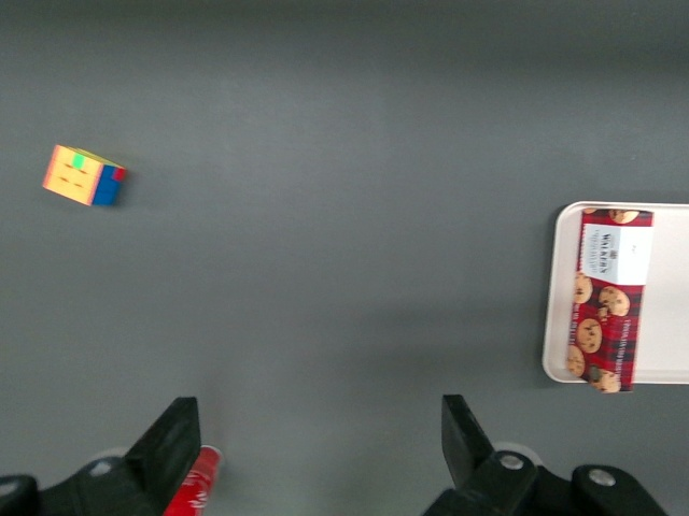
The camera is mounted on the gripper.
Straight-line distance, the bottle at (195, 482) to the tray at (559, 312): 57.0 cm.
The estimated distance from the spot at pixel (455, 311) to the spot at pixel (359, 71) is 36.2 cm.
The picture puts the tray at (559, 312) at a depth of 61.4 cm.
The estimated depth of the spot at pixel (12, 269) from the camera is 57.7 cm.
From where the picture was taken, the bottle at (195, 482) is about 56.7 cm away.
The spot at pixel (378, 45) lies at roughly 55.5 cm from the camera.
